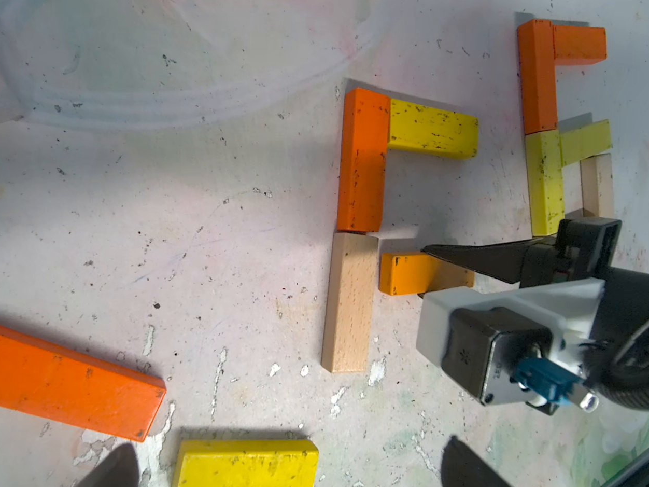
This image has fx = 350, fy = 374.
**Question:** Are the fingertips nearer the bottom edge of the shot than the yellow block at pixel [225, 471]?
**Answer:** No.

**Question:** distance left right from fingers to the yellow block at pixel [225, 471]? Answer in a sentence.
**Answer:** To line the gripper up with the yellow block at pixel [225, 471], it needs to move 1.5 inches left.

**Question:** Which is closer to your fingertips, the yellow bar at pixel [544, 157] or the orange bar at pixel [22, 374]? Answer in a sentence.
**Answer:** Between the orange bar at pixel [22, 374] and the yellow bar at pixel [544, 157], the end-of-arm tool is nearest to the orange bar.

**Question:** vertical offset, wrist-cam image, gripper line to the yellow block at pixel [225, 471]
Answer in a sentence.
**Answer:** Measured in the wrist cam image, the yellow block at pixel [225, 471]'s vertical distance from the end effector's aim line is 4.5 inches down.

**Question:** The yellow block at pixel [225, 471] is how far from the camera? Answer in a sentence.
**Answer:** In this image, the depth of the yellow block at pixel [225, 471] is roughly 8.1 inches.

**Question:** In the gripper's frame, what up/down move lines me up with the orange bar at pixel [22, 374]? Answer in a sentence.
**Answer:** The up/down offset of the orange bar at pixel [22, 374] from the tool axis, in the gripper's frame, is 1.3 inches down.

